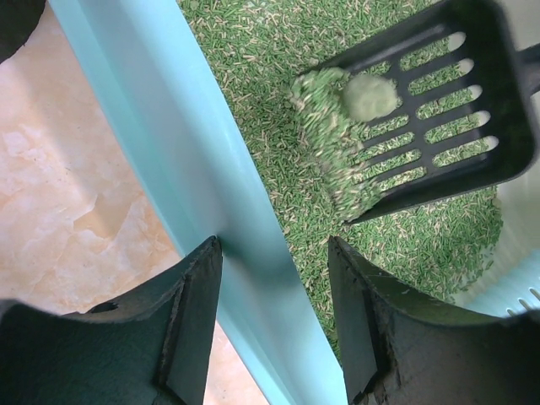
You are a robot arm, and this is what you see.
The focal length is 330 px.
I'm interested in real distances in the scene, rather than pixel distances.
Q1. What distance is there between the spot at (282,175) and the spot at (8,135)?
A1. Just about 200 mm.

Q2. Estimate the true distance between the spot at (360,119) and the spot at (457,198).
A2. About 196 mm.

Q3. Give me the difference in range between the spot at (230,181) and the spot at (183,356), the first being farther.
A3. by 32 mm

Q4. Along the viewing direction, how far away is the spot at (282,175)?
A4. About 267 mm from the camera.

